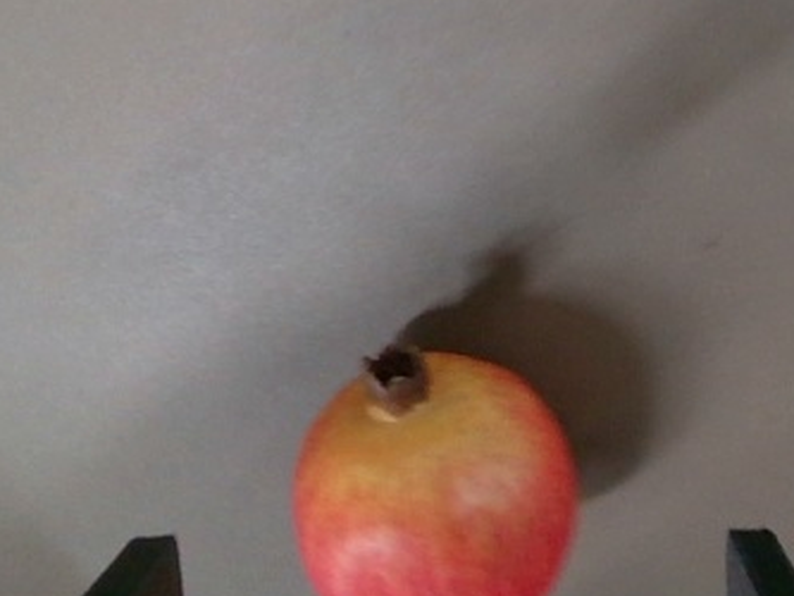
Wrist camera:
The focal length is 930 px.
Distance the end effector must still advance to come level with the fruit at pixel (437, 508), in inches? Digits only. 2
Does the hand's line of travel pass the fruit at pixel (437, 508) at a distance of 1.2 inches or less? yes
